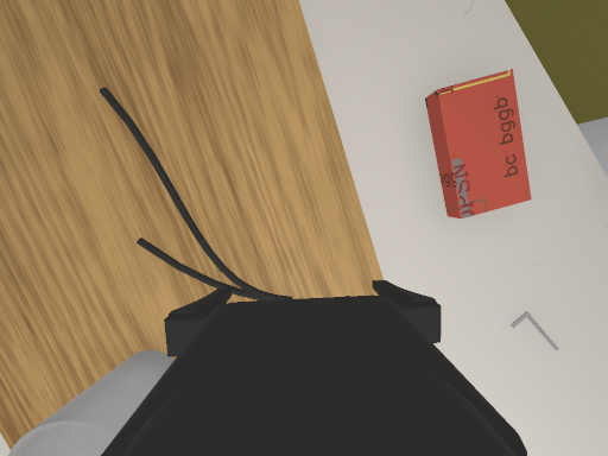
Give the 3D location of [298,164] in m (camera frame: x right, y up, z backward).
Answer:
(-0.005, 0.060, -0.249)

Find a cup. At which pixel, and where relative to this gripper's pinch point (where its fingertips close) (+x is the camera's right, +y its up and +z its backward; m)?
[96, 411], offset (-0.141, -0.091, -0.028)

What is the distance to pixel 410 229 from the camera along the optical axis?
0.265m

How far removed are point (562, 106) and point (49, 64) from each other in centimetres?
47.0

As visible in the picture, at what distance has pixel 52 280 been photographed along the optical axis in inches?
10.04

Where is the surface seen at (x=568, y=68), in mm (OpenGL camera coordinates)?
(384, 232, -384)

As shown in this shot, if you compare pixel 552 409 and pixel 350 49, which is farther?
pixel 552 409

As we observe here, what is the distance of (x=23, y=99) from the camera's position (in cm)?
23.2

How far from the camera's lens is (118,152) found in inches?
9.51

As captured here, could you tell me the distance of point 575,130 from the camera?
0.258 metres

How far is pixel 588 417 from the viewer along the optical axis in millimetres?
303

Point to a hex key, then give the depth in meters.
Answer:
(537, 325), 0.281 meters

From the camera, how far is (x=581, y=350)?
0.954 ft

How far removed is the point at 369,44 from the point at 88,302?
0.362 metres

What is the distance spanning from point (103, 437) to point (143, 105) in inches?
11.71

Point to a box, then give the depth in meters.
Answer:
(479, 145), 0.233 meters

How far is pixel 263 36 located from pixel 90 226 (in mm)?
236

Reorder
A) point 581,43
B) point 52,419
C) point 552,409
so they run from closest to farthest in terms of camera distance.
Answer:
point 52,419, point 552,409, point 581,43

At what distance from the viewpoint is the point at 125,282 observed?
25.8 cm
